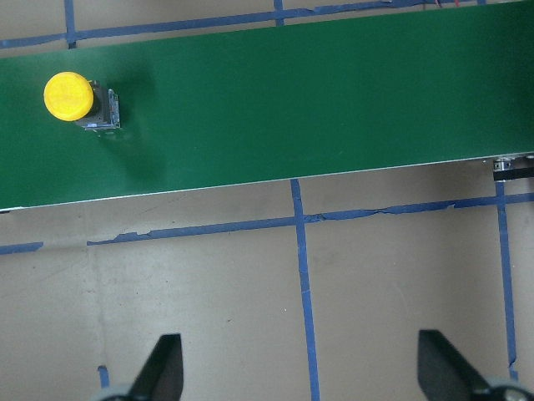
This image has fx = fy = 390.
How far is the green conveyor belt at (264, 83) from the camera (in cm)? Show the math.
Physical span ≈ 14.8 cm
Edge pixels: (258, 29), (275, 179)
Span in pixels = √((275 - 258)² + (179 - 29)²) = 151 px
Distance = focal length × physical span / span in pixels = 390 × 14.8 / 151 = 38.2 cm
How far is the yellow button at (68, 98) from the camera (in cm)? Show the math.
Physical span ≈ 3.9 cm
Edge pixels: (68, 72), (68, 120)
Span in pixels = 120 - 72 = 48 px
Distance = focal length × physical span / span in pixels = 390 × 3.9 / 48 = 31.7 cm
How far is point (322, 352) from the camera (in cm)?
46.0
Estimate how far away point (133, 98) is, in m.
0.38
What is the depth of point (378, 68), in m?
0.38
